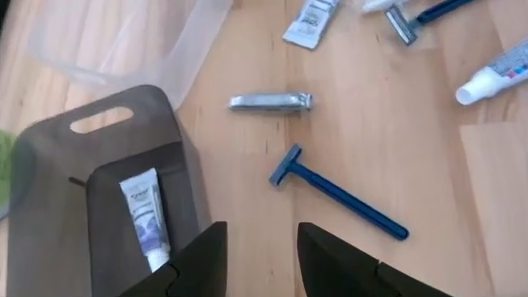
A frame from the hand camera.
what's the side-to-side gap from the fingers to the white cap at x=479, y=89
Measure in mm. Tell me briefly.
Around 184 millimeters right.
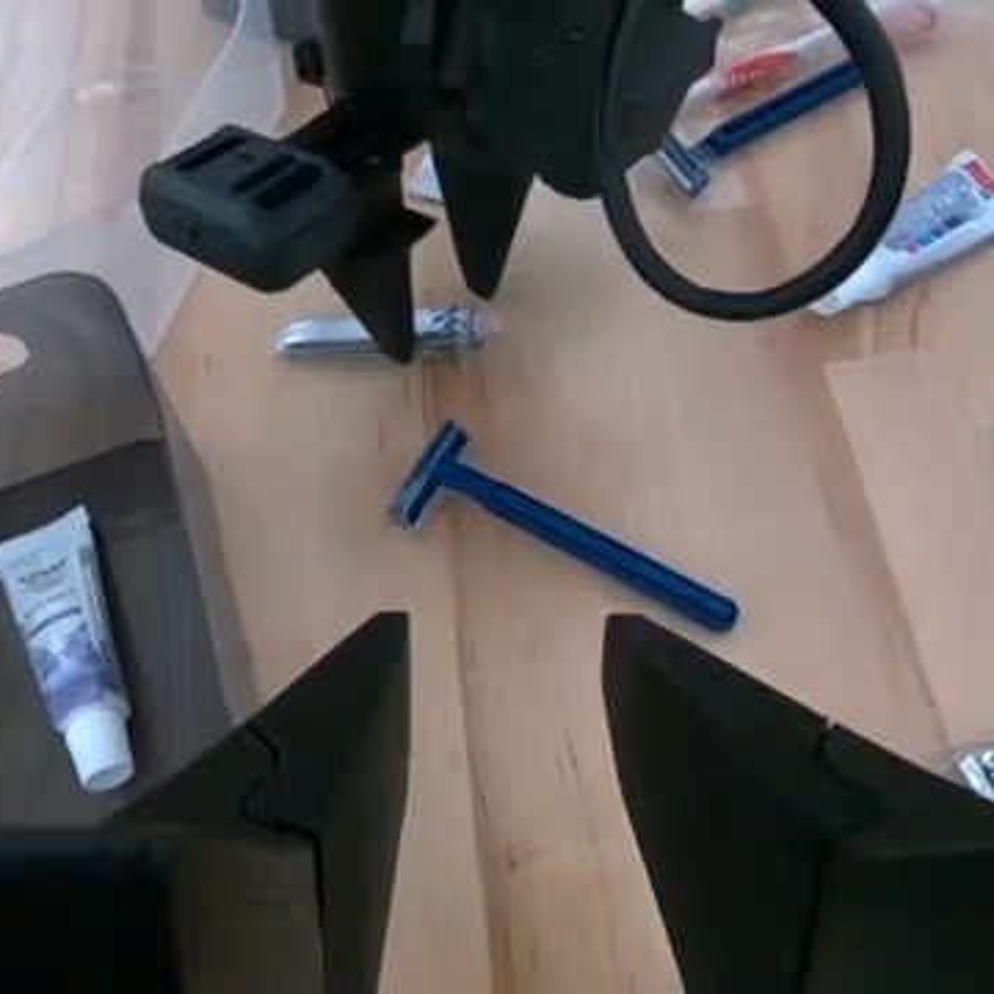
what's the side-to-side gap from the fingers to the white cap at x=95, y=733
Measure in mm. Tell me briefly.
Around 108 millimeters left.
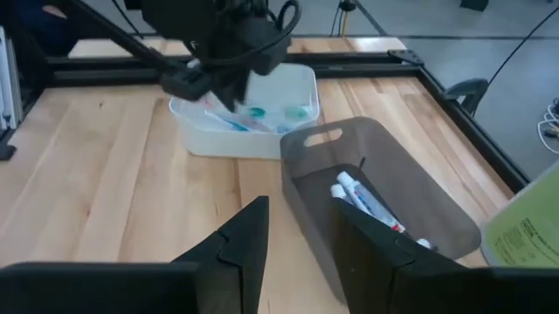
what's the side-to-side gap from the fingers to the white toothpaste tube at x=365, y=201
Measure in mm. Tell me briefly.
Around 99 millimeters right.
